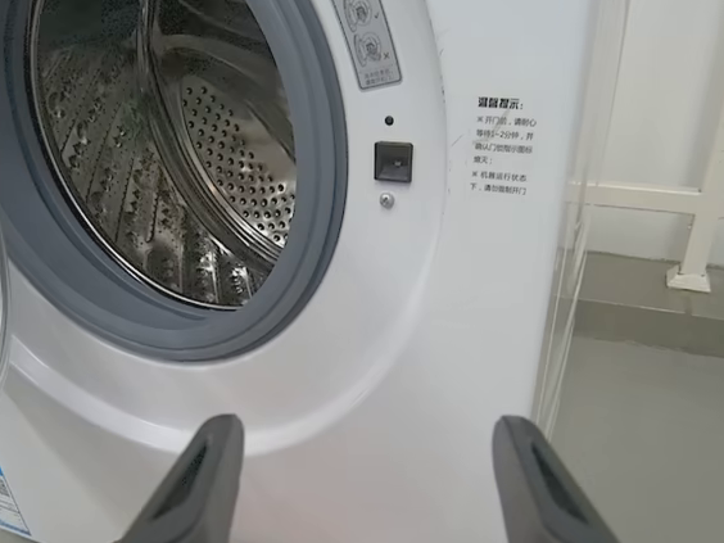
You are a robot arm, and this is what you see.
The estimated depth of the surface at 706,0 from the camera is 0.996 metres.
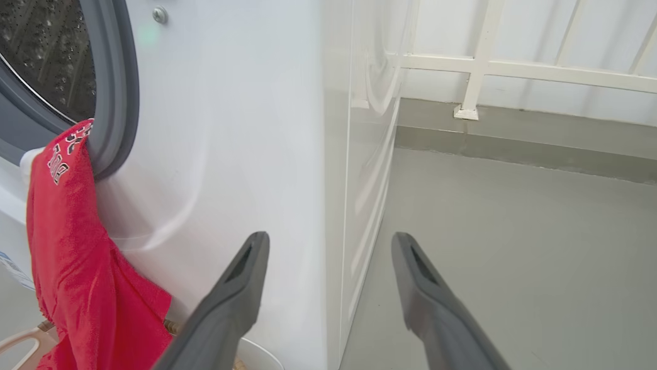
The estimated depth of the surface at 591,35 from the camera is 0.797 metres.
